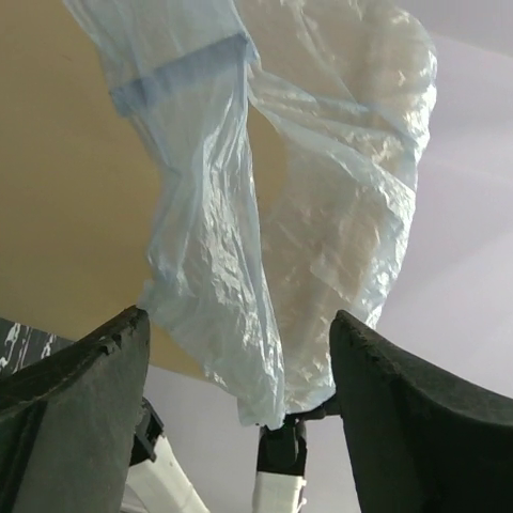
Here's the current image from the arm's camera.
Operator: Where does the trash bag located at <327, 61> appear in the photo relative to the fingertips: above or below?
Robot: The trash bag located at <327, 61> appears above the fingertips in the photo.
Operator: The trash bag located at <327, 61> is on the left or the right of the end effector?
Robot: Right, as far as I can tell.
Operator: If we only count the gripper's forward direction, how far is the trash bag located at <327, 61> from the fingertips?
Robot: 0.101 m along the approach axis.
